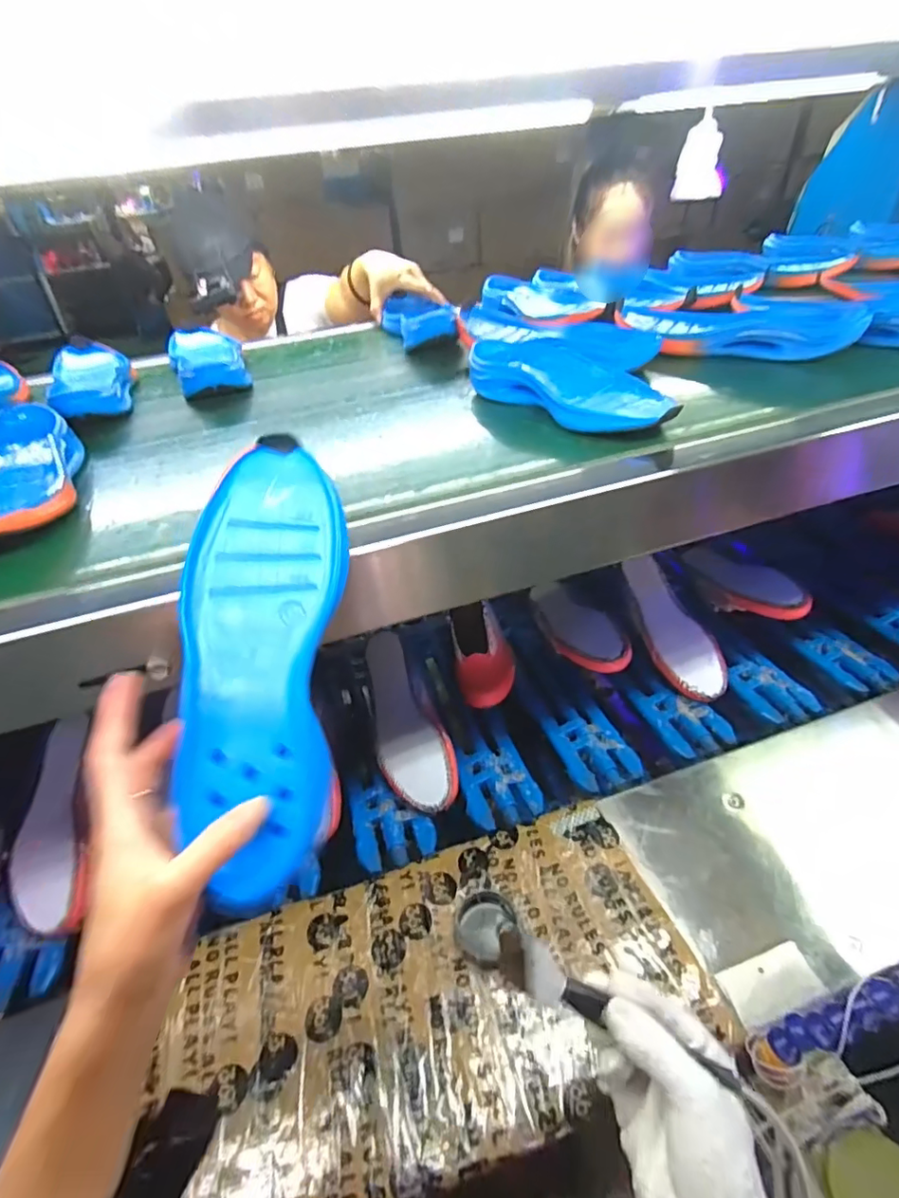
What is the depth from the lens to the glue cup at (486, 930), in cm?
52.9
